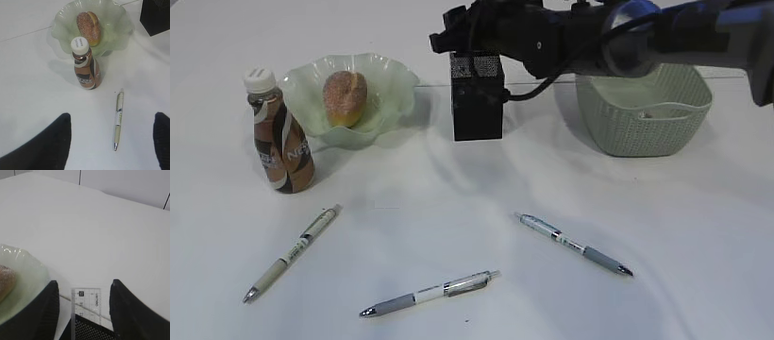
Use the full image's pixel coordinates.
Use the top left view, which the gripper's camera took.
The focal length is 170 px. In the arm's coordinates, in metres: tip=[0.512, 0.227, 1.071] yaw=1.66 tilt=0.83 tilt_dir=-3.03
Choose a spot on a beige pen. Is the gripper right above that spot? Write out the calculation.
Beige pen: pixel (117, 119)
Spot straight below the gripper: (112, 153)
Error right in the picture ≈ 0.013 m
Error up in the picture ≈ 0.072 m
Picture right, in the arm's axes = (cos(yaw), sin(yaw)) = (cos(1.66), sin(1.66)) = (-0.089, 0.996)
Picture up, in the arm's axes = (-sin(yaw), cos(yaw)) = (-0.996, -0.089)
Move = error right × picture right + error up × picture up = 0.013 × (-0.089, 0.996) + 0.072 × (-0.996, -0.089) = (-0.073, 0.007) m
Target = tip + move = (0.512, 0.227) + (-0.073, 0.007) = (0.439, 0.234) m
Distance to move = √((-0.073)² + 0.007²) = 0.073 m
Lined up (within 0.02 m)? 0.073 ≥ 0.02, so no
